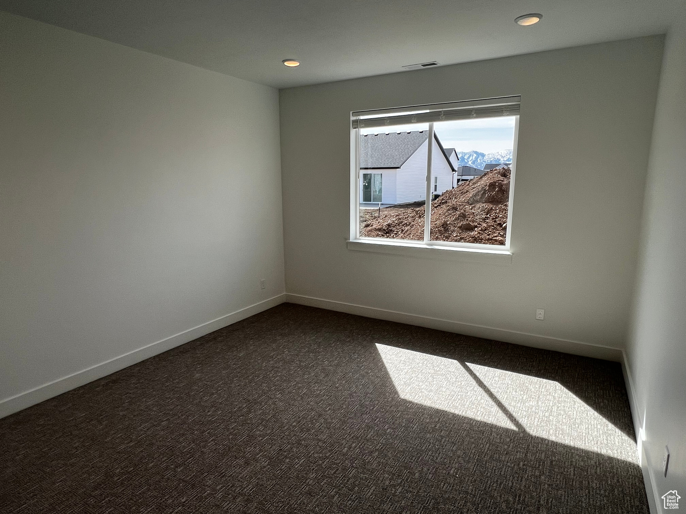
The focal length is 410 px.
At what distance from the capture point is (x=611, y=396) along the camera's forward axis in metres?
2.81

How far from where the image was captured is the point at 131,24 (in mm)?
2611

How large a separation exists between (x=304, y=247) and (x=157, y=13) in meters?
2.76

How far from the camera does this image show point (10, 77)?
2484mm

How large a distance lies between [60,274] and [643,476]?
366cm

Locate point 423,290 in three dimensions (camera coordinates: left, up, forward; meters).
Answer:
(-0.81, -0.34, 4.09)

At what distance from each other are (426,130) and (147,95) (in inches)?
97.1

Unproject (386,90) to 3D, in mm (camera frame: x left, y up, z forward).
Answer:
(-414, 1605, 3947)

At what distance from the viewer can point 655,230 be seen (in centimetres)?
245

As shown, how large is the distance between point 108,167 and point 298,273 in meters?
2.35

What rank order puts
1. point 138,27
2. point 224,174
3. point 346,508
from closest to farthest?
point 346,508 < point 138,27 < point 224,174

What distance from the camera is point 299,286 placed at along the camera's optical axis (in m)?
4.89

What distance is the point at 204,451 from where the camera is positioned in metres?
2.28

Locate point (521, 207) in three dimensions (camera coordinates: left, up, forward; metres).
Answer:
(-1.51, 0.42, 3.49)

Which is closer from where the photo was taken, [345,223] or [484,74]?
[484,74]

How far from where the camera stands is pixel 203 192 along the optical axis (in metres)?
3.84

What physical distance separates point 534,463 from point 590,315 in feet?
5.46

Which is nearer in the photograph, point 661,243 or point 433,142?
point 661,243

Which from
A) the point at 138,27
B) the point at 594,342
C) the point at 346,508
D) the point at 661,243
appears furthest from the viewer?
the point at 594,342

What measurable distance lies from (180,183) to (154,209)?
0.35 m

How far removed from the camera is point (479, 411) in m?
2.66

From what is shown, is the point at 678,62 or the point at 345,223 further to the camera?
the point at 345,223

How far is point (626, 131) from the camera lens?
3.01 meters
